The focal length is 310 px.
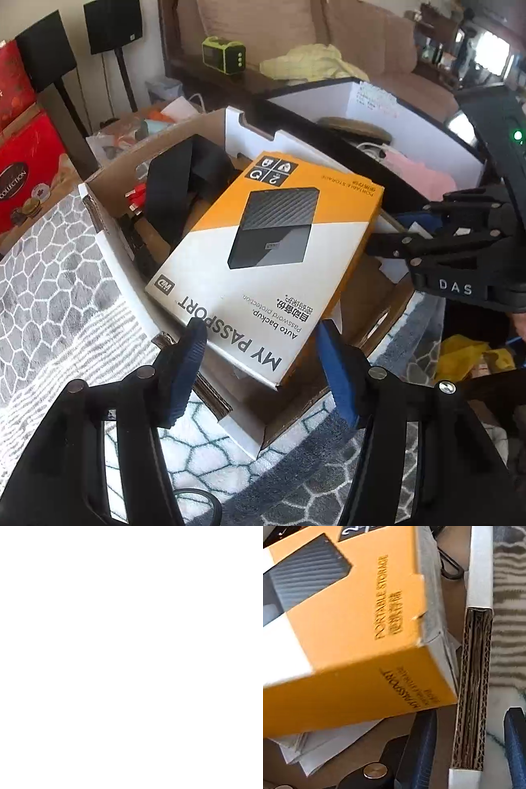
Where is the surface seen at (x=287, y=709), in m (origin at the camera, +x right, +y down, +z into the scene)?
(-0.040, 0.019, 0.110)

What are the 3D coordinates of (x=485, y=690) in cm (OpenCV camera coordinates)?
(3.0, 1.1, 10.1)

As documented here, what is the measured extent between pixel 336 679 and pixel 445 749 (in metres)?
0.073

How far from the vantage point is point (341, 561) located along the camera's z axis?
0.119 meters

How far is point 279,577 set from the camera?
134mm

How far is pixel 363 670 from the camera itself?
91mm

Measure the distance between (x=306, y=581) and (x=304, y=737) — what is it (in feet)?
0.247

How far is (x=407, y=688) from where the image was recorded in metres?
0.098

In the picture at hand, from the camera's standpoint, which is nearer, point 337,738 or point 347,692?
point 347,692

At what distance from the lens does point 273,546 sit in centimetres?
15.9

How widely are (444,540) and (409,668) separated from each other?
136 millimetres

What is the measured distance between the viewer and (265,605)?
0.409 ft

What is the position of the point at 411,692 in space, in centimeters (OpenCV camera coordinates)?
(0.5, 1.1, 9.9)

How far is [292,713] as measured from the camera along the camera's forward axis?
113 mm

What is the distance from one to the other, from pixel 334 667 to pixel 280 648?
0.027 m

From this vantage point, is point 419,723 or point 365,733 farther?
point 365,733

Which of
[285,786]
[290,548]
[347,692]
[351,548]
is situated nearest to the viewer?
[285,786]

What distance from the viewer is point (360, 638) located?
9.2 centimetres

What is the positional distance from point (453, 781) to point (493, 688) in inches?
3.08

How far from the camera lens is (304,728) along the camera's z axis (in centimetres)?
12.3

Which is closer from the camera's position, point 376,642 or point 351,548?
point 376,642

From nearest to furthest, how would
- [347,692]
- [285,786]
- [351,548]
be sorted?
[285,786] < [347,692] < [351,548]
